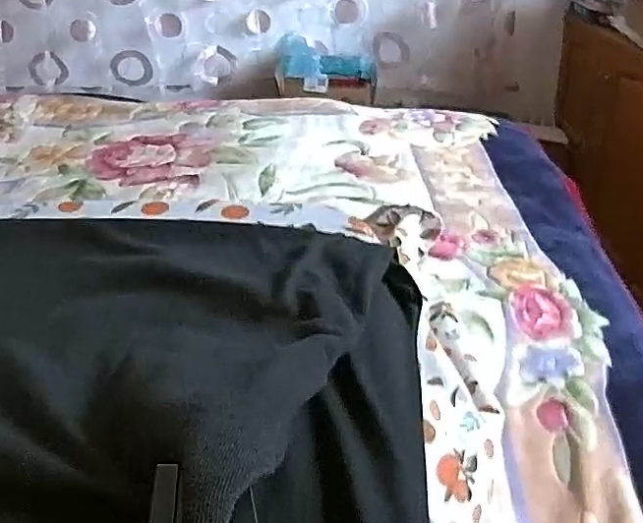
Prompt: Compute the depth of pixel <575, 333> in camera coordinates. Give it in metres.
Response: 0.731 m.

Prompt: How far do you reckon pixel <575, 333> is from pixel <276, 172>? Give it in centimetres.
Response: 69.4 cm.

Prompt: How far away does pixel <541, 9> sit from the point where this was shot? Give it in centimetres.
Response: 192.4 cm.

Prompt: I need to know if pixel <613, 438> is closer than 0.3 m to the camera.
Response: No.

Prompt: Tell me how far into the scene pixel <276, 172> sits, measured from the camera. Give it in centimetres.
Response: 122.5 cm.

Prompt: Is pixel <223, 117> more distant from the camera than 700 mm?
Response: Yes.

